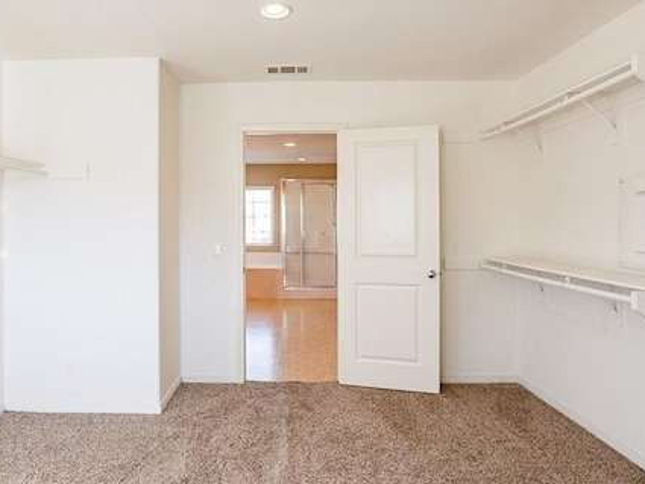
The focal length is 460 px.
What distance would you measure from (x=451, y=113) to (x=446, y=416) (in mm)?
2229

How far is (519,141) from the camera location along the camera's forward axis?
366 cm

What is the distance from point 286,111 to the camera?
362 cm

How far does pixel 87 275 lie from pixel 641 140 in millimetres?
3231

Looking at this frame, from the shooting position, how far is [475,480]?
2.27 metres

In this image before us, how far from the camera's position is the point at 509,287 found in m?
3.75

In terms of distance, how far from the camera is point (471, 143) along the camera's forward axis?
3732mm

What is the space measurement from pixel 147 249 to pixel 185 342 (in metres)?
0.95

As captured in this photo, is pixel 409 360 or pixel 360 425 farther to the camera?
pixel 409 360

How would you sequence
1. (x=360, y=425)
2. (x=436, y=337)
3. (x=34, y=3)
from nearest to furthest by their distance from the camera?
(x=34, y=3)
(x=360, y=425)
(x=436, y=337)

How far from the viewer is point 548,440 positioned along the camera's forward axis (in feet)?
8.98

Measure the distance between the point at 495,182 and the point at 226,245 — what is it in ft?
7.00

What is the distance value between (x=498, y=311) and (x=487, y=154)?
4.02ft

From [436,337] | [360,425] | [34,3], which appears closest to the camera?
[34,3]

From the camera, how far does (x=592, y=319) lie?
2.88 m

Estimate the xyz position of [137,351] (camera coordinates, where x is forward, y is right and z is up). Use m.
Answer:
(2.93, -1.22, -0.72)

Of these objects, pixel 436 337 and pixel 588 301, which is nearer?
pixel 588 301

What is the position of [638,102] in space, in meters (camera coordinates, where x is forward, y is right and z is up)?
(2.50, 1.56, 0.69)

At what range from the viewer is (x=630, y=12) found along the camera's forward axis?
256 centimetres

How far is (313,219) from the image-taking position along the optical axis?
8542mm

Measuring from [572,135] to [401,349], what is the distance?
71.0 inches

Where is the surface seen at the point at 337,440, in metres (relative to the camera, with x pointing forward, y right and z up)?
(2.64, 0.08, -1.13)
